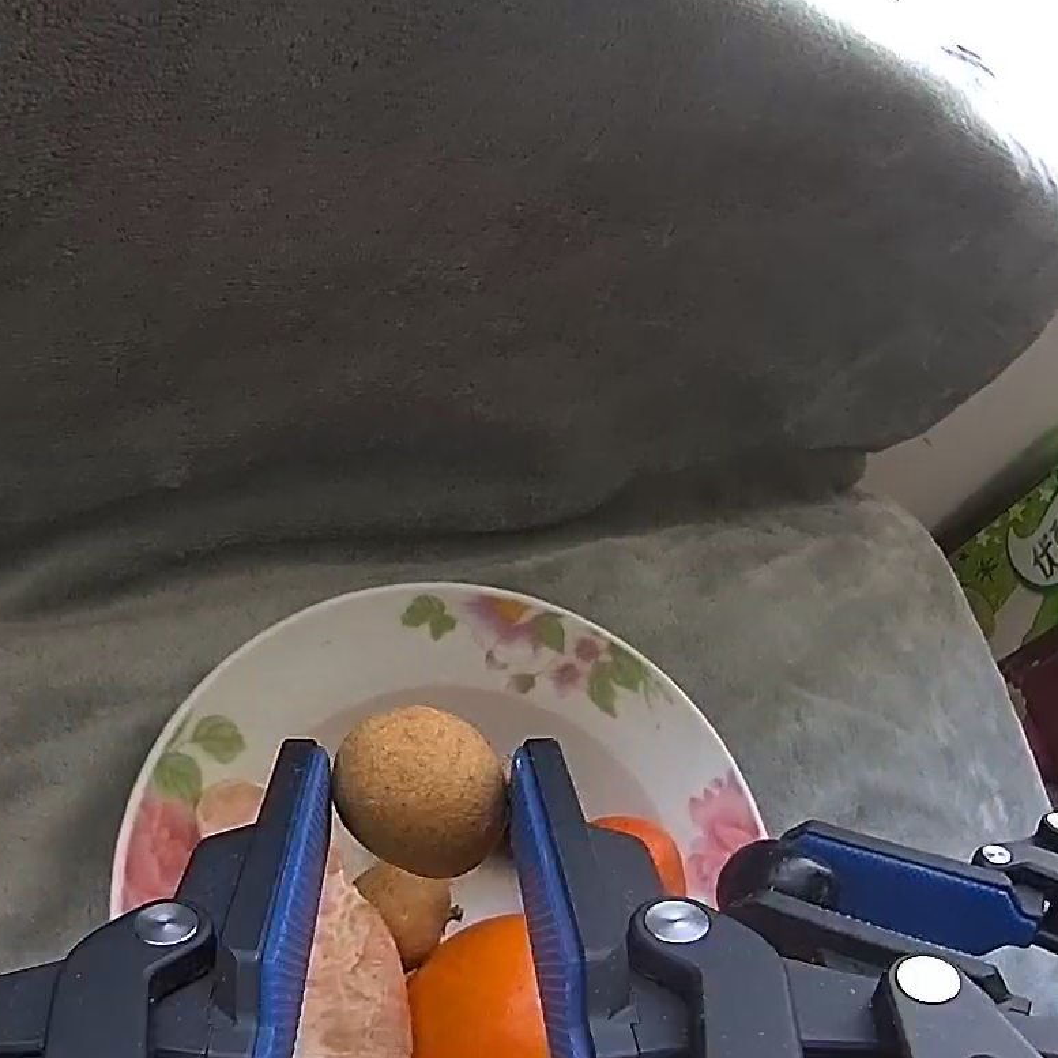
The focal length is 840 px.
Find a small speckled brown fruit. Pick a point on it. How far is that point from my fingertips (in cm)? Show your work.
Where the fingertips would meet: pixel (420, 766), depth ≈ 13.1 cm
Small speckled brown fruit: pixel (418, 783), depth ≈ 11.3 cm
Ahead = object depth − fingertip depth = 11.3 − 13.1 = -1.8 cm
Right of the fingertips ≈ 0.0 cm
Down from the fingertips ≈ -0.2 cm
Straight-line distance = √(ahead² + right² + down²) = √((-1.8)² + 0.0² + (-0.2)²) = 1.8 cm
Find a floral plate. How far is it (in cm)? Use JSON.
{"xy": [516, 666], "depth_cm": 22.9}
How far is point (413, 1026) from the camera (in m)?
0.150
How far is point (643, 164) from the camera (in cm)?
17.4
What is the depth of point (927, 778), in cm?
30.0
